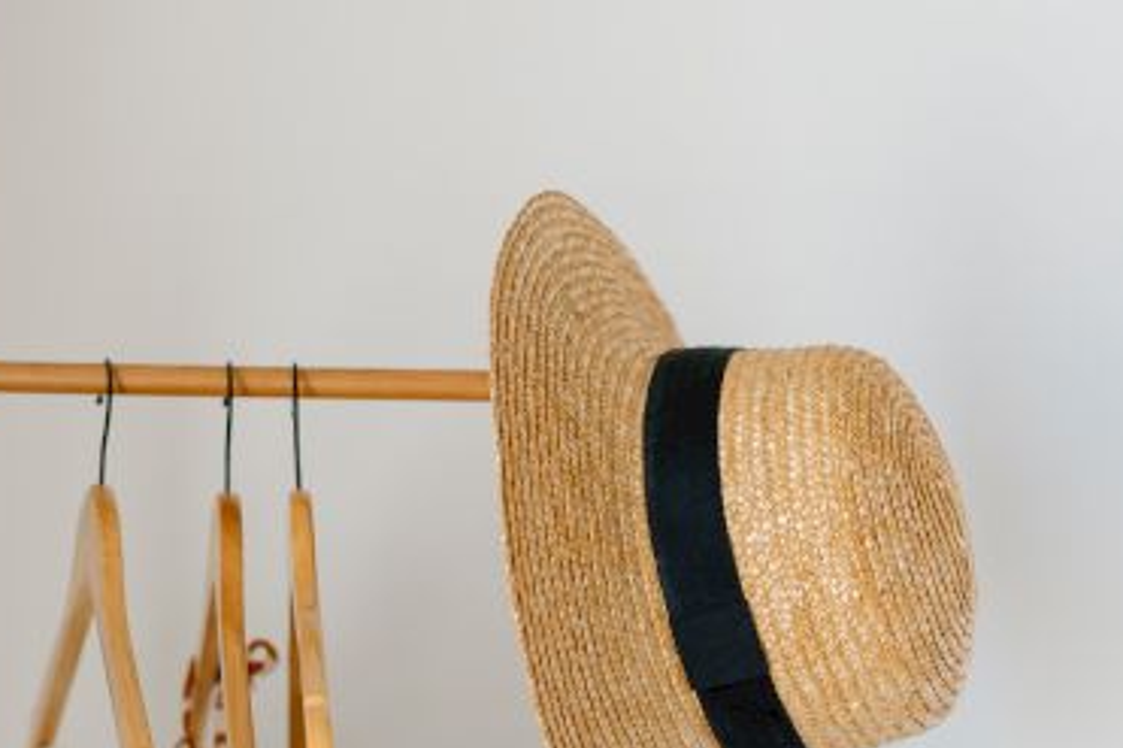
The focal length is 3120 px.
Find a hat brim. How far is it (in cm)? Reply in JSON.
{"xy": [612, 601], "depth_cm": 148.2}
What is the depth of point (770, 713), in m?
1.468
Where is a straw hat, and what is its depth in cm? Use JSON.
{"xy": [706, 576], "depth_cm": 144.5}
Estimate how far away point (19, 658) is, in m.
1.928
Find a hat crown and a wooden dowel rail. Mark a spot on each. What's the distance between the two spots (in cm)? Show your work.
Hat crown: pixel (846, 543), depth ≈ 143.2 cm
Wooden dowel rail: pixel (122, 377), depth ≈ 153.3 cm
Difference in the image plane ≈ 35.3 cm
Depth difference = 153.3 - 143.2 = 10.1 cm
Straight-line distance = √(difference in the image plane² + depth difference²) = √(35.3² + 10.1²) = 36.7 cm
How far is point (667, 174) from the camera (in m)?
1.897
